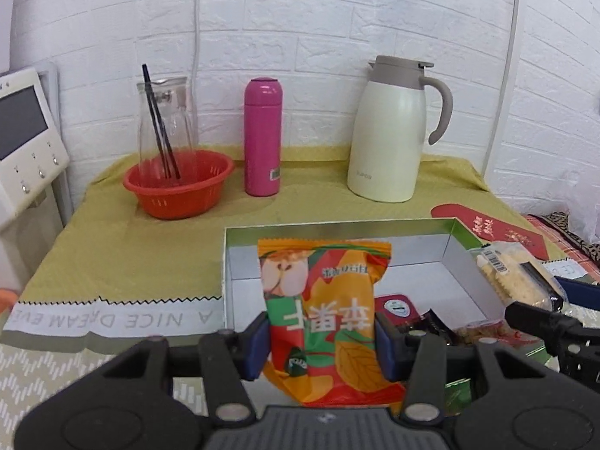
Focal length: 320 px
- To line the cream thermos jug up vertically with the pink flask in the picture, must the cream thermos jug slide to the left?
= yes
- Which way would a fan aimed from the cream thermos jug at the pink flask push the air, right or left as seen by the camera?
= left
